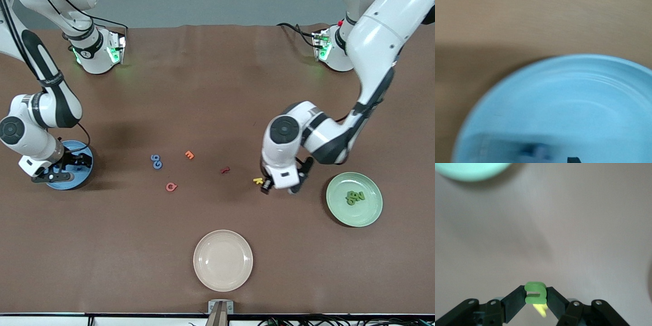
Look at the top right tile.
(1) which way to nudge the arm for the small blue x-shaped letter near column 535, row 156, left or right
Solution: right
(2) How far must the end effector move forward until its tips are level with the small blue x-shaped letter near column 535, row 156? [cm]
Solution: 2.6
